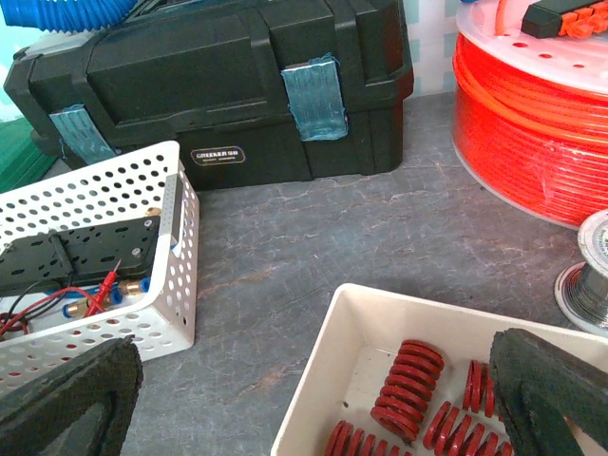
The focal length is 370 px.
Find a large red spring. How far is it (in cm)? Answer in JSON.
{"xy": [402, 403], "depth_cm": 21.3}
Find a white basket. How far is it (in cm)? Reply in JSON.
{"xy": [112, 190], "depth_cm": 40.7}
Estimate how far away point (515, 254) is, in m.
0.296
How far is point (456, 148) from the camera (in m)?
0.390
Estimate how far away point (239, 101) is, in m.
0.338
